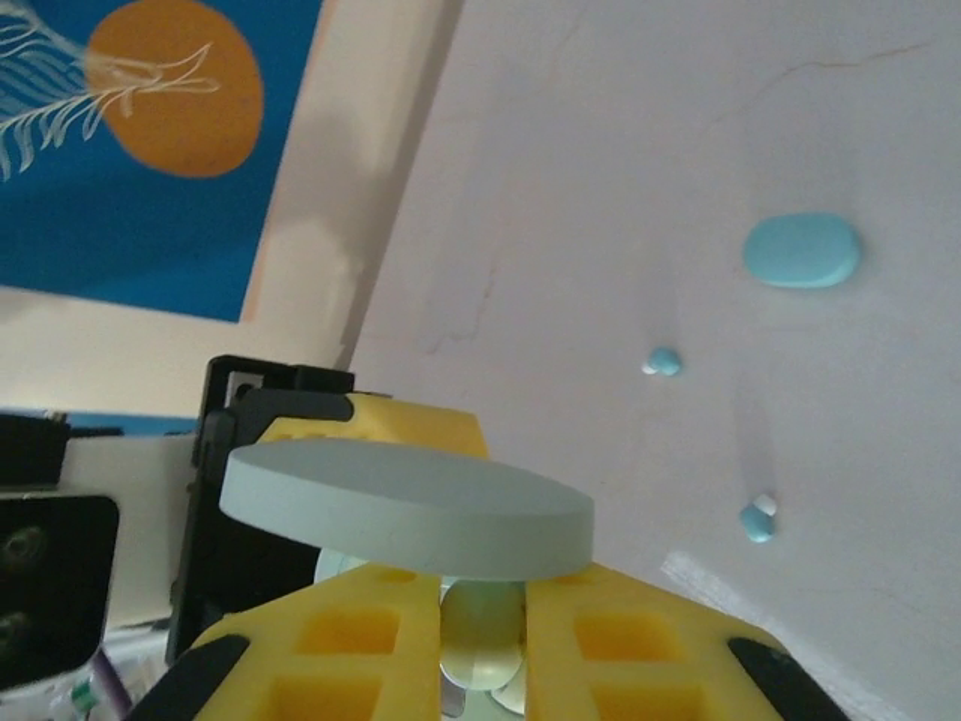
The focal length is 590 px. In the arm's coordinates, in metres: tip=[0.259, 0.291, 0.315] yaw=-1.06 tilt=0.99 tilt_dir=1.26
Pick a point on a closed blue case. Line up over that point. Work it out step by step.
Closed blue case: at (801, 251)
Going straight down, the gripper lands at: (916, 508)
Error right in the image: about -0.032 m
Error up in the image: about 0.139 m
Image right, in the arm's axes = (cos(yaw), sin(yaw)) = (cos(-1.06), sin(-1.06)) = (0.489, -0.872)
Image up, in the arm's axes = (-sin(yaw), cos(yaw)) = (0.872, 0.489)
Move = error right * image right + error up * image up = -0.032 * (0.489, -0.872) + 0.139 * (0.872, 0.489) = (0.106, 0.096) m
Goal = tip + move = (0.259, 0.291) + (0.106, 0.096) = (0.365, 0.387) m
Distance to move = sqrt(0.106^2 + 0.096^2) = 0.143 m
Lined up before the move (within 0.02 m)? 0.143 >= 0.02, so no
